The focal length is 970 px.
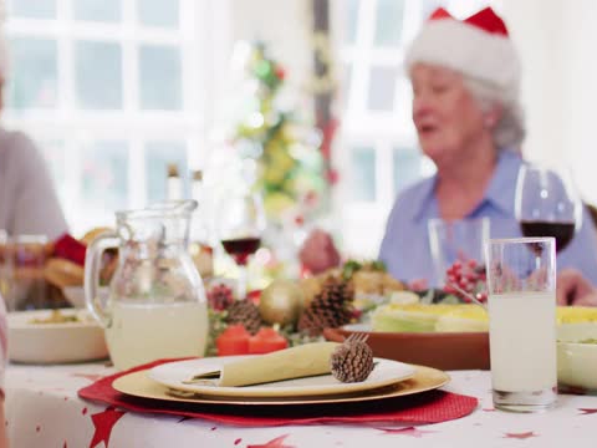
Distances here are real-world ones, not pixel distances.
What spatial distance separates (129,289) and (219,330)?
0.23 m

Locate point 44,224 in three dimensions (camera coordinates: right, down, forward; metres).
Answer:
(-0.83, 0.00, 3.14)

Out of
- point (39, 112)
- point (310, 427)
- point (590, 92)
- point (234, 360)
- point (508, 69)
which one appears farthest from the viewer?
point (590, 92)

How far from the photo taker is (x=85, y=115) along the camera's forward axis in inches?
218

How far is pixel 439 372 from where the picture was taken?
0.97 m

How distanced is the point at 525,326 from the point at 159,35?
5.13 metres

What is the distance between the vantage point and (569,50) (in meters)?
6.57

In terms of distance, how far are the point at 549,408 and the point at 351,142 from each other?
5.50 metres

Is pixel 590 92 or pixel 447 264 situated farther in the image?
pixel 590 92

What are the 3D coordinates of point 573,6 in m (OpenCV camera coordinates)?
(1.84, -1.45, 6.53)

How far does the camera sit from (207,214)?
192cm

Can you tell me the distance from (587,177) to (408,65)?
3.96m

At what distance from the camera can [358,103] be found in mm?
6323

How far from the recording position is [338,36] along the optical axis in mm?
6095

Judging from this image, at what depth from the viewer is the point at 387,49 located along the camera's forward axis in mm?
6404

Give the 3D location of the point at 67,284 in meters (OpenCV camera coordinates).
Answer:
(-0.42, 0.11, 1.75)

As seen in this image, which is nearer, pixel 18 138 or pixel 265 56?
pixel 18 138

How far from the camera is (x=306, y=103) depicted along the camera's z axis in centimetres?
589

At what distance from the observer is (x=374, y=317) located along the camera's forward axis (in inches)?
48.8

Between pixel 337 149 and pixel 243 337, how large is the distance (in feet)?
15.8

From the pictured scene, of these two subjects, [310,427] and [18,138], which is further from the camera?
[18,138]

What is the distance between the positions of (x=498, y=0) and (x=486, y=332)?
5882 mm

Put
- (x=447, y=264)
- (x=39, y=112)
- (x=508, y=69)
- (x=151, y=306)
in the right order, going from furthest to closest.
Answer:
1. (x=39, y=112)
2. (x=508, y=69)
3. (x=447, y=264)
4. (x=151, y=306)
